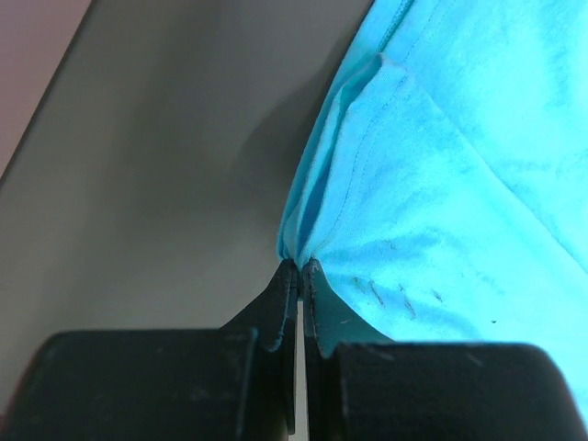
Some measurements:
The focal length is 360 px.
1. What's the depth of the spot at (25,136) in this frame?
A) 0.206 m
B) 0.296 m
C) 0.143 m
D) 0.099 m
C)
2. Say the depth of the spot at (277,27).
A) 0.153 m
B) 0.054 m
C) 0.091 m
D) 0.032 m
A)
3. At what distance from the camera does the spot at (308,65) appear?
A) 0.075 m
B) 0.161 m
C) 0.347 m
D) 0.747 m
B)
4. Find the distance between the spot at (485,44) and the camera.
A) 0.165 m
B) 0.330 m
C) 0.658 m
A)
5. Q: distance between the spot at (317,29) and the spot at (277,27)?
A) 0.038 m
B) 0.018 m
B)
6. How far do you reckon the spot at (485,44) is from the spot at (308,65)?
A) 0.118 m
B) 0.165 m
C) 0.232 m
D) 0.084 m
D)
